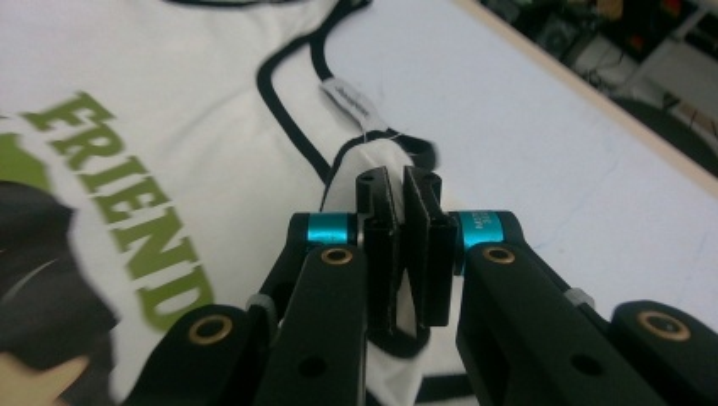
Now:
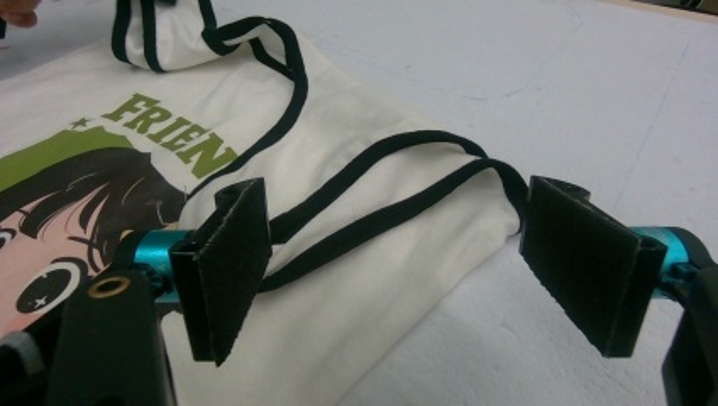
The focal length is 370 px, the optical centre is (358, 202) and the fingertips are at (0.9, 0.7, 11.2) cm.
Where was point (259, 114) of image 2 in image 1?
[241, 189]
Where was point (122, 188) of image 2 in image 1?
[20, 269]
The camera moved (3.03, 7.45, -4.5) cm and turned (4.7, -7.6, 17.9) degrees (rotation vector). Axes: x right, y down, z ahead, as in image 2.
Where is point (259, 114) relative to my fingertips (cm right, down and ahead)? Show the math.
Same point in image 1: (241, 189)
Lens distortion: small
Without the rotation = (241, 189) rotated by (-4.7, 7.6, -17.9) degrees = (298, 247)
Parallax in y = 247 - 114 = 133 px
Pixels from centre = 247 - 202 = 45 px
Depth = (focal length * move down - pixels from centre * move ahead) / parallax = (370 * 7.45 - 45 * (-4.5)) / 133 = (2756.5 - (-202.5)) / 133 = 2959 / 133 = 22.2 cm
Right of the camera = (x - centre x) * depth / focal length = (259 - 358) * 22.2 / 370 = -5.9 cm
Down from the camera = (y - centre y) * depth / focal length = (114 - 202) * 22.2 / 370 = -5.3 cm
From the fingertips = (right, down, depth) - fingertips = (-5.9, -5.3, 22.2) - (0.9, 0.7, 11.2) = (-6.8, -6.0, 11.0) cm
Is that point where the fingertips would close? no
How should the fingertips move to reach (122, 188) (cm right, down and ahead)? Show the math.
Same point in image 1: (20, 269)
Lens distortion: small
Without the rotation = (20, 269) rotated by (-4.7, 7.6, -17.9) degrees = (130, 379)
Parallax in y = 379 - 188 = 191 px
Pixels from centre = 379 - 202 = 177 px
Depth = (focal length * move down - pixels from centre * move ahead) / parallax = (370 * 7.45 - 177 * (-4.5)) / 191 = (2756.5 - (-796.5)) / 191 = 3553 / 191 = 18.6 cm
Right of the camera = (x - centre x) * depth / focal length = (122 - 358) * 18.6 / 370 = -11.9 cm
Down from the camera = (y - centre y) * depth / focal length = (188 - 202) * 18.6 / 370 = -0.7 cm
From the fingertips = (right, down, depth) - fingertips = (-11.9, -0.7, 18.6) - (0.9, 0.7, 11.2) = (-12.8, -1.4, 7.4) cm
Is that point where the fingertips would close? no
